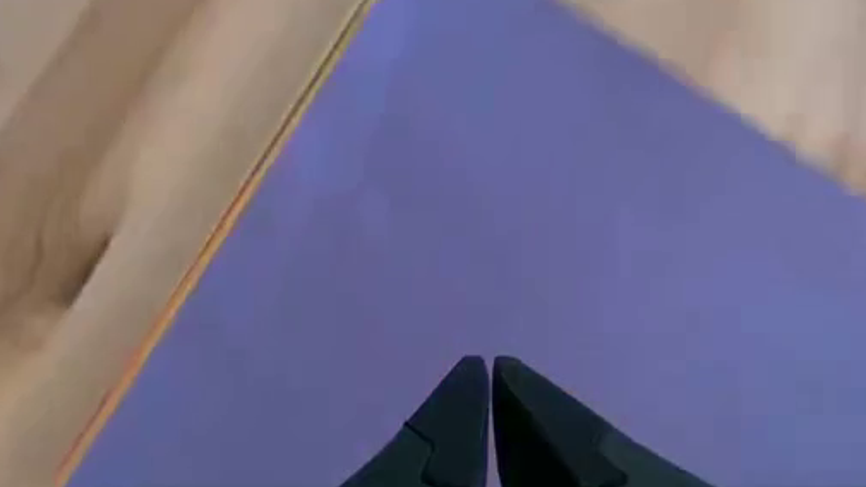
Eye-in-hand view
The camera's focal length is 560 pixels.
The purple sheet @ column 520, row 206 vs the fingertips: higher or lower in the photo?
Higher
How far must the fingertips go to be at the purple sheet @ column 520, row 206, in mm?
107 millimetres
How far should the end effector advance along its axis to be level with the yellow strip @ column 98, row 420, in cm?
4.1 centimetres
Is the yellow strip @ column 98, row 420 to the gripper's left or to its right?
Left
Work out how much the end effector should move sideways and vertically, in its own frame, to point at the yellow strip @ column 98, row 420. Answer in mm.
Left 111 millimetres; down 35 millimetres
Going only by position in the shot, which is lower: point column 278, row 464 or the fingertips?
Point column 278, row 464
